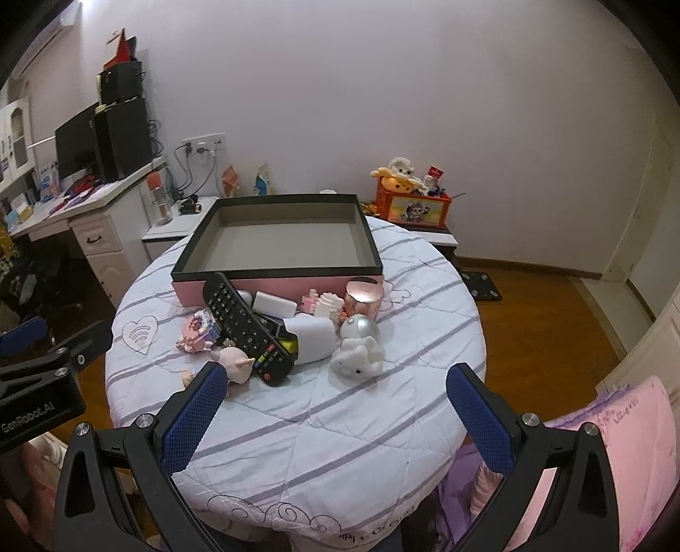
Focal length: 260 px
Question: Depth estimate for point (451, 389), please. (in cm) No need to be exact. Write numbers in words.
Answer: ten centimetres

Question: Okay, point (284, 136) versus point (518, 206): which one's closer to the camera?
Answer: point (284, 136)

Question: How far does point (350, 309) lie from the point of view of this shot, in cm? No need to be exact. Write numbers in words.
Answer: thirty-one centimetres

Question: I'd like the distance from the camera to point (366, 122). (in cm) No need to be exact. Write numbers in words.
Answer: one hundred four centimetres

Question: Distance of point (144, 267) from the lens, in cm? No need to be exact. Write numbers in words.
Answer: one hundred two centimetres

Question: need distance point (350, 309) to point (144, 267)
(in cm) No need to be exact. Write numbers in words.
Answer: one hundred nineteen centimetres

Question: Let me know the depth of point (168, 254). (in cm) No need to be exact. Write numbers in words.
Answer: forty-two centimetres

